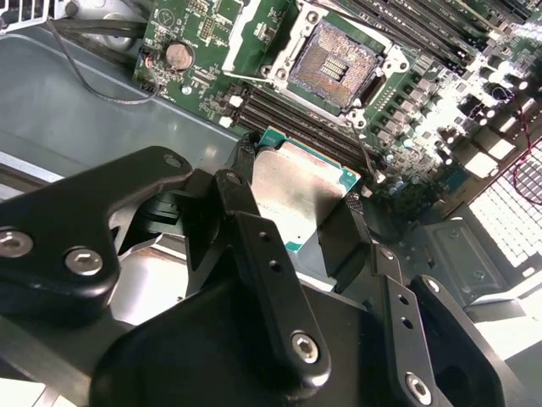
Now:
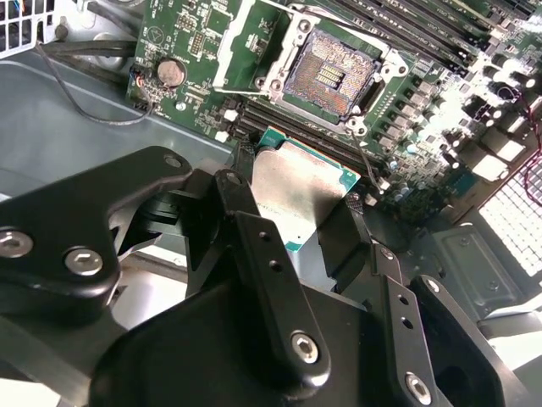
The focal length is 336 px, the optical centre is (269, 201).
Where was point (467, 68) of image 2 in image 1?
[464, 67]
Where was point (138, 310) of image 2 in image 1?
[131, 293]
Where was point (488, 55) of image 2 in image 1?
[485, 56]
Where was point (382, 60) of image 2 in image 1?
[384, 55]
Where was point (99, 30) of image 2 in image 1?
[109, 9]
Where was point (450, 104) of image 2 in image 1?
[446, 102]
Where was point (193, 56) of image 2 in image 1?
[202, 41]
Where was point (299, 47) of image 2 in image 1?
[306, 37]
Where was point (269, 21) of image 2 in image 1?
[278, 11]
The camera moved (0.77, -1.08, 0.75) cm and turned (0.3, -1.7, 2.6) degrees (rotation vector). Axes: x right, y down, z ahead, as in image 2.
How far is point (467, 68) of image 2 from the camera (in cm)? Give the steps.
Same point in image 1: (464, 67)
Lens distortion: small
Without the rotation = (464, 67) rotated by (-0.3, 1.7, -2.6) degrees = (471, 58)
Parallax in y = 58 - 68 = -10 px
Pixels from centre = 58 - 201 = -143 px
Depth = (focal length · move down - pixels from centre · move ahead) / parallax = (336 · (-1.08) - (-143) · 0.75) / (-10) = (-362.88 - (-107.25)) / (-10) = -255.63 / (-10) = 25.6 cm
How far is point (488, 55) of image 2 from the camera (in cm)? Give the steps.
Same point in image 1: (485, 56)
Lens distortion: small
Without the rotation = (485, 56) rotated by (-0.3, 1.7, -2.6) degrees = (492, 45)
Parallax in y = 45 - 55 = -10 px
Pixels from centre = 45 - 201 = -156 px
Depth = (focal length · move down - pixels from centre · move ahead) / parallax = (336 · (-1.08) - (-156) · 0.75) / (-10) = (-362.88 - (-117)) / (-10) = -245.88 / (-10) = 24.6 cm
